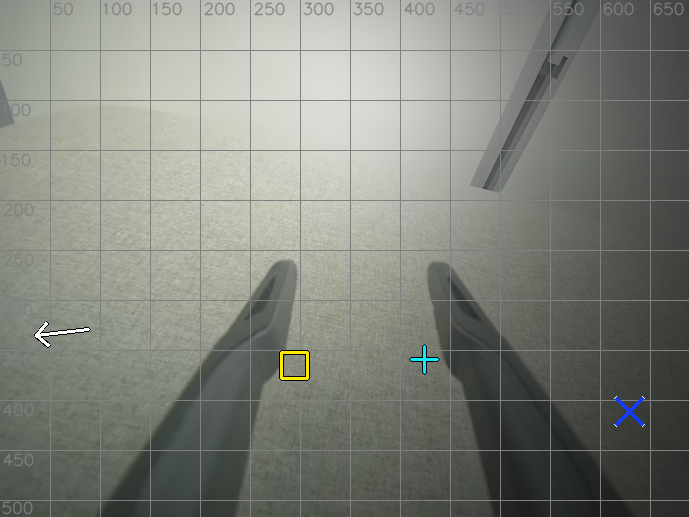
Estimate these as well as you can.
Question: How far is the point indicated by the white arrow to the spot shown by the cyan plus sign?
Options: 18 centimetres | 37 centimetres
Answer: 18 centimetres

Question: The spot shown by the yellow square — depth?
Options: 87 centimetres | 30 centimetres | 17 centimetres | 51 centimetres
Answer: 17 centimetres

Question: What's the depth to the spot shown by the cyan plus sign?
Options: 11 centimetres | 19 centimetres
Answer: 19 centimetres

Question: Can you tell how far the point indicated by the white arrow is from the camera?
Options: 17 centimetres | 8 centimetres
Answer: 17 centimetres

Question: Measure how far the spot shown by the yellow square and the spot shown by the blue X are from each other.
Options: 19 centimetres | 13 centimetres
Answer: 19 centimetres

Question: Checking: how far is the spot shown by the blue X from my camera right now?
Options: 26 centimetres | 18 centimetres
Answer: 18 centimetres

